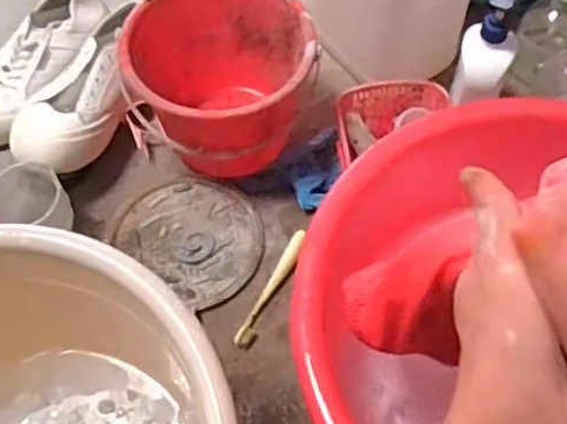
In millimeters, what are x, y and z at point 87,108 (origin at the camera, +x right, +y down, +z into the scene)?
(-220, -116, 797)

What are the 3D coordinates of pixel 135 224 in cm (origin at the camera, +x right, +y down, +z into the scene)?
(-16.9, 1.4, 81.3)

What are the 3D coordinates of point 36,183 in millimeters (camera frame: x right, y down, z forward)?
(-274, -32, 791)

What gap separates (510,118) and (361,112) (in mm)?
356

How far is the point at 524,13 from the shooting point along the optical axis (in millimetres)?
872

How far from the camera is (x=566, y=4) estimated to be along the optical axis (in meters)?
0.815

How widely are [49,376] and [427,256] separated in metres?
0.384

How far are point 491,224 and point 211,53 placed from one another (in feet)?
1.933

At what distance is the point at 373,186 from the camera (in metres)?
0.481

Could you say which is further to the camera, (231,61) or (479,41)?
(231,61)

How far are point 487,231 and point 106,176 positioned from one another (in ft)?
2.020

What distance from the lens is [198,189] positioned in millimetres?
843

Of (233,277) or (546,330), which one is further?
(233,277)

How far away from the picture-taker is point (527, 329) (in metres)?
0.256

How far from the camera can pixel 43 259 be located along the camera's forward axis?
0.485 meters

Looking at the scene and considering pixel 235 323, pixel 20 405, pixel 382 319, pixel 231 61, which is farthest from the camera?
pixel 231 61

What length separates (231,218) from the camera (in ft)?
2.691

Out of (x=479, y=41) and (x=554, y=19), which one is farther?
(x=554, y=19)

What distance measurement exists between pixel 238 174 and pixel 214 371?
1.444 ft

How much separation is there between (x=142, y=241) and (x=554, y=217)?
0.600 meters

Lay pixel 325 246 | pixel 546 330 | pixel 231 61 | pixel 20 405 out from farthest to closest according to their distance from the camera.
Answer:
pixel 231 61 > pixel 20 405 > pixel 325 246 > pixel 546 330

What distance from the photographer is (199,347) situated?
0.439 m

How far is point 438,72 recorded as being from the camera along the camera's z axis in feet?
2.830
